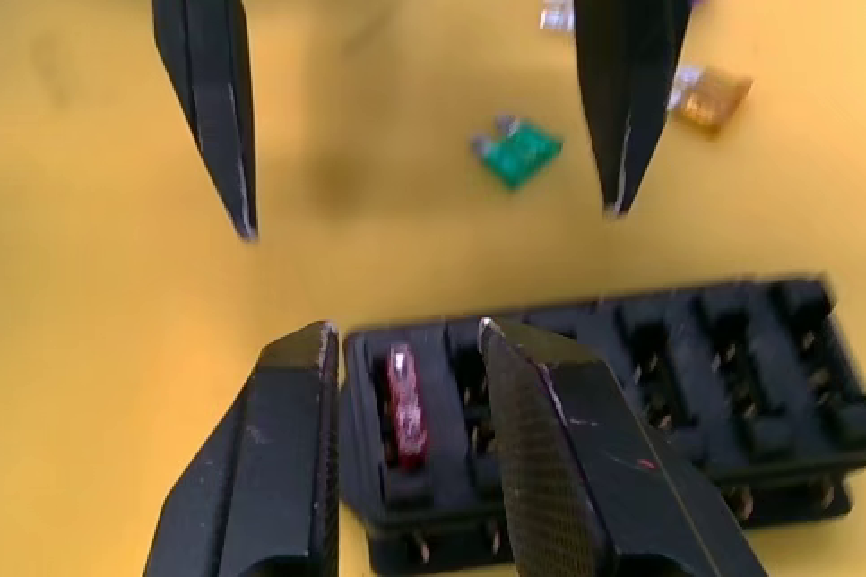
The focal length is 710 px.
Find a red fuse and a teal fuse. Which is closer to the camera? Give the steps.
Red fuse: at (409, 425), depth ≈ 12.7 cm
Teal fuse: at (524, 147), depth ≈ 17.8 cm
Comparison: 12.7 < 17.8
Answer: red fuse
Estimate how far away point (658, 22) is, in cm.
13.3
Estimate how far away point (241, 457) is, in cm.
6.8
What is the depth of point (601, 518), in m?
0.062
